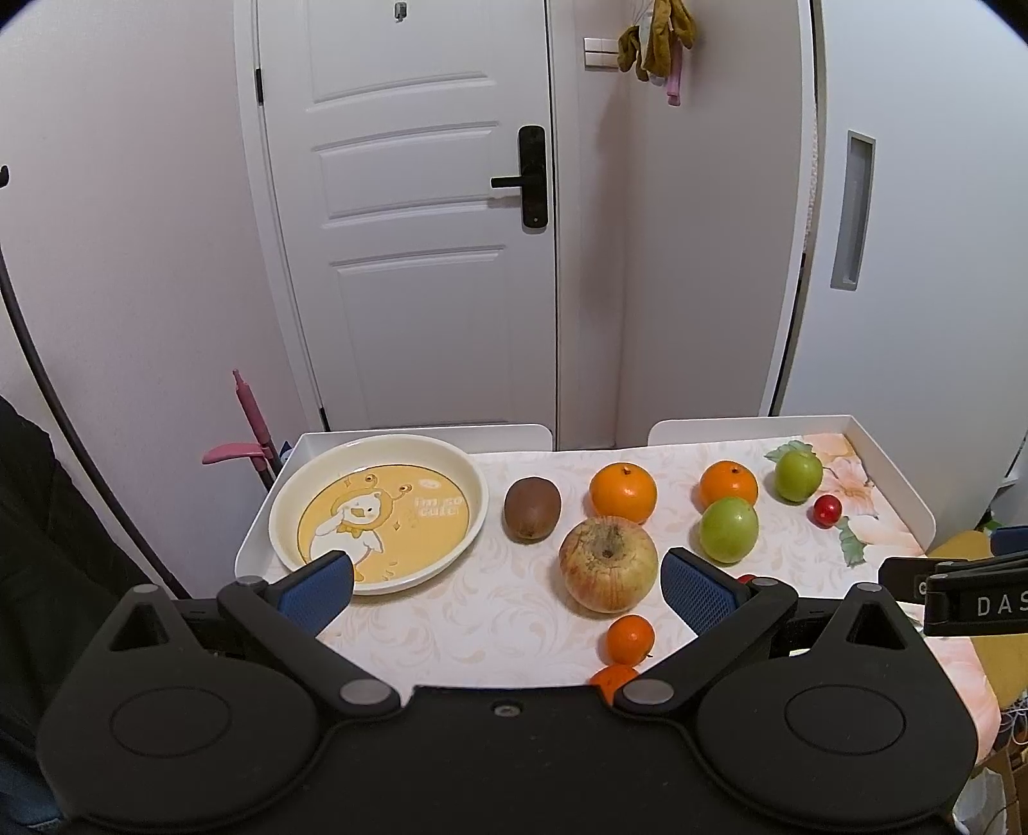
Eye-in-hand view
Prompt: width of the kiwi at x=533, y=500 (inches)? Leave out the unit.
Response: 1.9

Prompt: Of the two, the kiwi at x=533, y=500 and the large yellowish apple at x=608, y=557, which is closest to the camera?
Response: large yellowish apple

